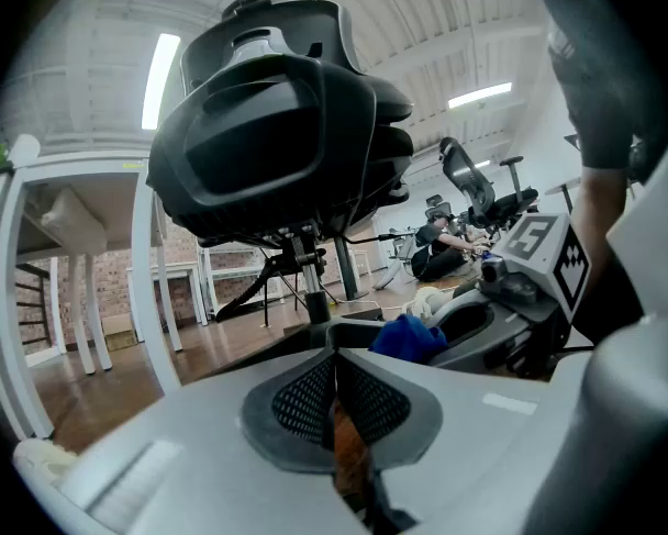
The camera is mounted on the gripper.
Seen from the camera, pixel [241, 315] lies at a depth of 193.7 cm.
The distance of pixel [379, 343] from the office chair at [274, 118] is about 23.4 cm.
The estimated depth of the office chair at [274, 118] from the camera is 12.1 cm.
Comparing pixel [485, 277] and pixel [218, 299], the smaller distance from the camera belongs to pixel [485, 277].
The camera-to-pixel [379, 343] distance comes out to 13.9 cm.
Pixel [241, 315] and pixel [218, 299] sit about 64.2 cm from each other.
